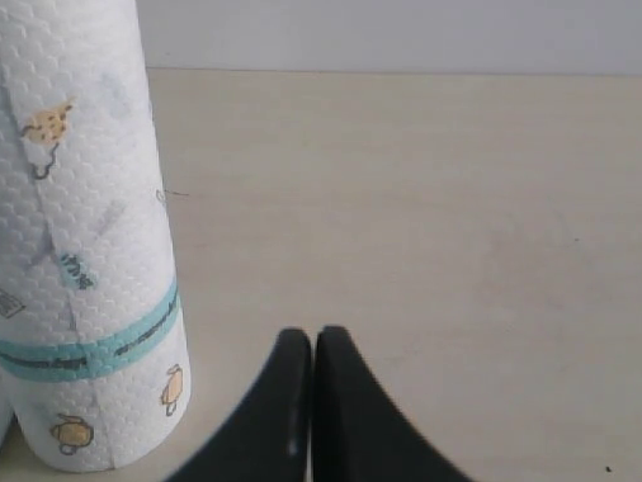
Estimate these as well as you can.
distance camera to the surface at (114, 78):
0.207m
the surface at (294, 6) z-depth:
0.618m
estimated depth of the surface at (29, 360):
0.251m
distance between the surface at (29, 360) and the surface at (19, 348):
0.007m
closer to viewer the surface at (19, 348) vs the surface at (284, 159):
the surface at (19, 348)
